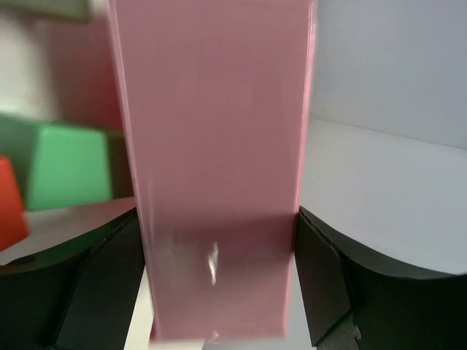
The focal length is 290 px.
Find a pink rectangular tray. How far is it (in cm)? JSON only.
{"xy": [214, 72], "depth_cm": 10.5}
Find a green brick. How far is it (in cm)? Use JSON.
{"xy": [67, 165], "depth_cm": 9.8}
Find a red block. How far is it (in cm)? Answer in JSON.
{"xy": [13, 227], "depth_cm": 8.5}
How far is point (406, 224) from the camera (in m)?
0.494
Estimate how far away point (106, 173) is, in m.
0.115
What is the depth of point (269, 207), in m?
0.127
